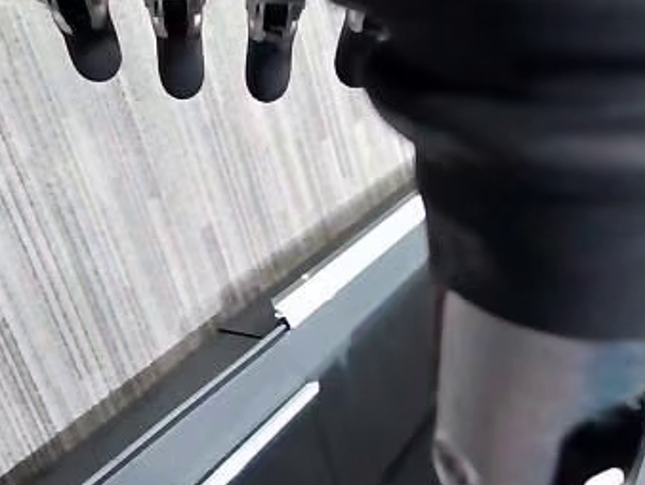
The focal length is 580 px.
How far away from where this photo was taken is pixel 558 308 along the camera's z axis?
75 millimetres

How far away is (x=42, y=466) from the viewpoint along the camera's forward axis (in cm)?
59.8

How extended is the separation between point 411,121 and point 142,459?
55.9 cm

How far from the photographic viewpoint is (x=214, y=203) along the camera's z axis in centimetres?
80.2

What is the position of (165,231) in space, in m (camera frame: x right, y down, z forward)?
(-0.206, -0.014, 0.734)

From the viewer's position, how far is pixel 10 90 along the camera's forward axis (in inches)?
22.66

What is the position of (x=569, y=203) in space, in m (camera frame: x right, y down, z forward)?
(0.026, -0.004, 0.067)

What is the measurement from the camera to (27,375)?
0.588 m

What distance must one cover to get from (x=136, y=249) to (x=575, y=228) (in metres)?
0.682

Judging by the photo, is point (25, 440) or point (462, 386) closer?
point (462, 386)

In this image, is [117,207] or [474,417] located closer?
[474,417]

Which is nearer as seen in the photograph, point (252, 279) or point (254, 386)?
point (254, 386)

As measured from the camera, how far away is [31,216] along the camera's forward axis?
0.594 meters

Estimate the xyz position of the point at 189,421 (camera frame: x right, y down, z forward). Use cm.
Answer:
(-13.8, 18.4, 59.1)

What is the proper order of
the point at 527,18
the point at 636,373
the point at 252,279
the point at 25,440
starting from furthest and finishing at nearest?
the point at 252,279 > the point at 25,440 > the point at 636,373 > the point at 527,18

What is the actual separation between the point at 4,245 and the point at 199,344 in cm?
29.7

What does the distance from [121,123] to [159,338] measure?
276 millimetres

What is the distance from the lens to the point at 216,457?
0.614m

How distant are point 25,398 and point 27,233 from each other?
0.175 m

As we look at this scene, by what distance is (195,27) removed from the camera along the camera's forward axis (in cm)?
17.0

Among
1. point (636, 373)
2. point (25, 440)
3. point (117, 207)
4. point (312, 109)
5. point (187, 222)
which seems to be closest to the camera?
point (636, 373)

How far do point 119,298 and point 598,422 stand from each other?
0.657 m

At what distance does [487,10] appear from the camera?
0.058m
